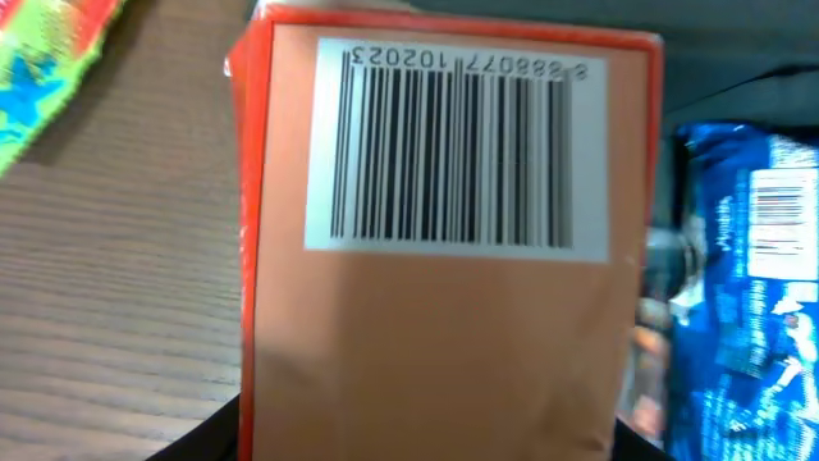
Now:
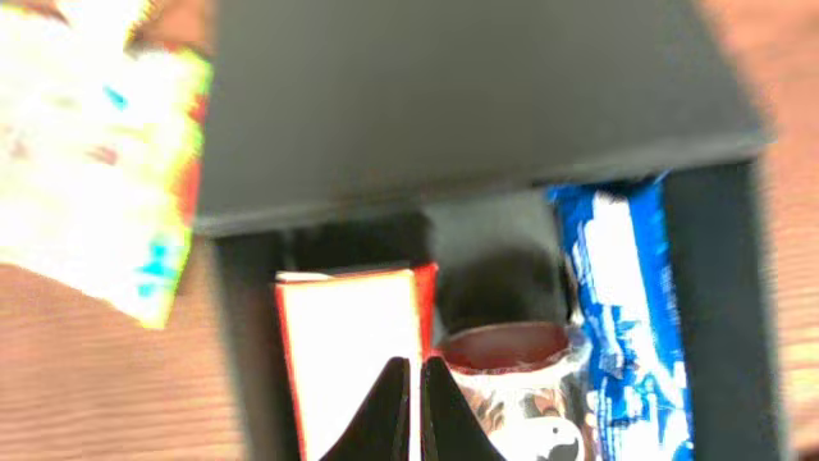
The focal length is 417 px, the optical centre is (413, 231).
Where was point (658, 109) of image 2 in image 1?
out of view
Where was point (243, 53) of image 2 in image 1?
out of view
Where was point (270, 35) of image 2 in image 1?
out of view
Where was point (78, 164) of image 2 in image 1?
out of view
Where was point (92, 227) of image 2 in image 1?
out of view
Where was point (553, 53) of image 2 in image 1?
out of view
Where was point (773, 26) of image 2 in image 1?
out of view
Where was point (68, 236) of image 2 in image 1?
out of view
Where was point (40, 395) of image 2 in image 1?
out of view
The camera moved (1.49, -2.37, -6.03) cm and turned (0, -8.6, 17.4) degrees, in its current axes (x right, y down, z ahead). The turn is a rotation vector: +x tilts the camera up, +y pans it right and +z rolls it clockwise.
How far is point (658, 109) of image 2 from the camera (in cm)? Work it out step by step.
Same point in image 1: out of view, so can't triangulate
Estimated depth ≈ 14.6 cm
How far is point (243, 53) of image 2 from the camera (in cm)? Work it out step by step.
Same point in image 1: out of view, so can't triangulate
Estimated depth ≈ 17.8 cm
